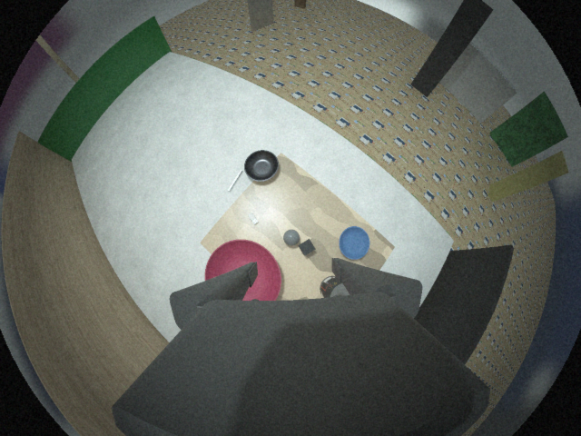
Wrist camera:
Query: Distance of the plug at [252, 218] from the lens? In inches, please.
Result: 19.1
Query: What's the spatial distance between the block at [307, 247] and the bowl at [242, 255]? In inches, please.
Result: 6.4
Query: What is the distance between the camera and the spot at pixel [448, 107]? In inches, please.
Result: 53.6
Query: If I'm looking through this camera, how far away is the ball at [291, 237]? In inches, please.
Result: 17.5
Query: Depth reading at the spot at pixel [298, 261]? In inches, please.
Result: 18.7
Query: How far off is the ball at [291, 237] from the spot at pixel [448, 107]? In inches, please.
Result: 91.5
